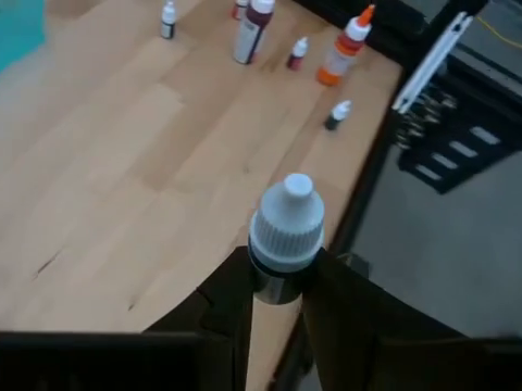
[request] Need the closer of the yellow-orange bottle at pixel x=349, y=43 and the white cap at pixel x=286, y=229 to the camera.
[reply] The white cap.
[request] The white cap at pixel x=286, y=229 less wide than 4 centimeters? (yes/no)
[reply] Yes.
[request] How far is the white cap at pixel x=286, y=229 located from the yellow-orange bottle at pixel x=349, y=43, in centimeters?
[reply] Approx. 46 centimeters.
